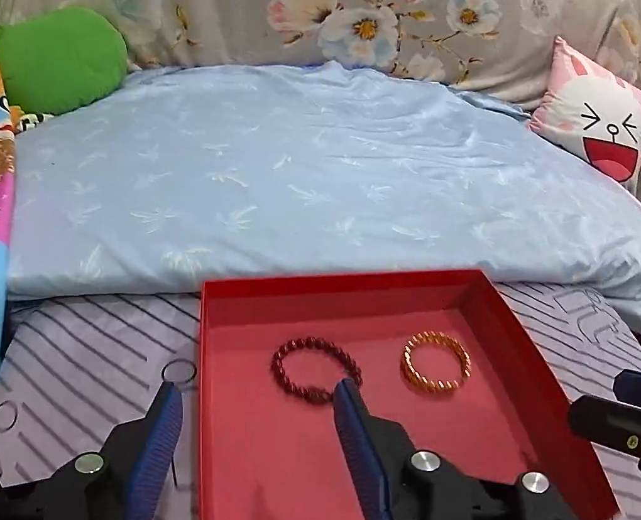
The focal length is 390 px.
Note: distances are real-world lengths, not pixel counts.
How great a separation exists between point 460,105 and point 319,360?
89.3 cm

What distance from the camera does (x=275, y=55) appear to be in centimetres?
92.3

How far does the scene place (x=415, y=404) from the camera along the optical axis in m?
0.264

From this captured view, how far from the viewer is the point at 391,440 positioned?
0.286ft

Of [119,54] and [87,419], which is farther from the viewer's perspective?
[119,54]

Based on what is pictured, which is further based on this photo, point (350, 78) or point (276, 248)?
point (350, 78)

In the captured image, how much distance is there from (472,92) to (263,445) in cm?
113.6

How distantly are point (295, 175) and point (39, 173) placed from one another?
34.0 cm

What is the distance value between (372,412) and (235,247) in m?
0.177

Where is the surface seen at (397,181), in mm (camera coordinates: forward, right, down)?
(482, 100, -100)

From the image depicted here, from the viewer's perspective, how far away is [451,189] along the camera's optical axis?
1.607 feet

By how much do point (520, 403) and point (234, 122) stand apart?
0.557 m

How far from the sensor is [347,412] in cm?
10.4

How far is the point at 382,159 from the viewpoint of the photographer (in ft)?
1.746

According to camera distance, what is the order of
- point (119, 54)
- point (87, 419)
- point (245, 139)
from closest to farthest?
point (87, 419)
point (245, 139)
point (119, 54)

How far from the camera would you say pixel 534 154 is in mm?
751

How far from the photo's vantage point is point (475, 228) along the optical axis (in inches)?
16.36

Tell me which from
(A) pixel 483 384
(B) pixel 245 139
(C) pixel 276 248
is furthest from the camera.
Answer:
(B) pixel 245 139

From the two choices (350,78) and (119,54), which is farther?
(350,78)

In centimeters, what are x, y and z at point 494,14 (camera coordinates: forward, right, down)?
(86.7, 52.9, -70.1)

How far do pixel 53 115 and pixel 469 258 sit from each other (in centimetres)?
80.0

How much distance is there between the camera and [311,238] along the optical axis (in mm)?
357

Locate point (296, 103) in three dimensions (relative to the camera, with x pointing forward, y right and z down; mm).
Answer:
(727, -38, -312)
